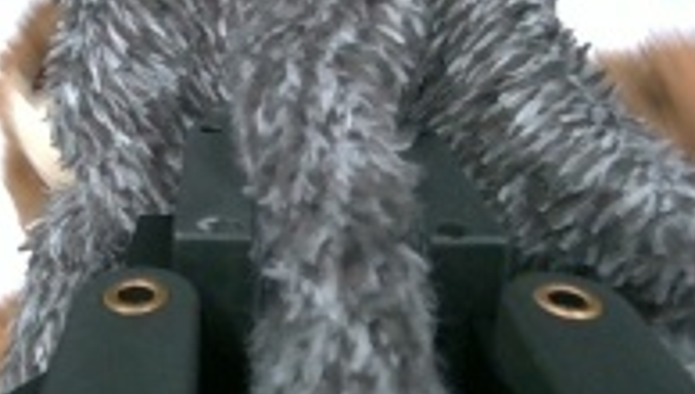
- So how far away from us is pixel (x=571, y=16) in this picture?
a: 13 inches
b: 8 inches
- a
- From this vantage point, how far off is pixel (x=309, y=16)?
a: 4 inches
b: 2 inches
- a
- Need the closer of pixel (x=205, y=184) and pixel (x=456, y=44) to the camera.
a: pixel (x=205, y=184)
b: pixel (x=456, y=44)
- a
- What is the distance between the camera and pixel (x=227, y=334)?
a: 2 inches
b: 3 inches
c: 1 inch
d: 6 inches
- b
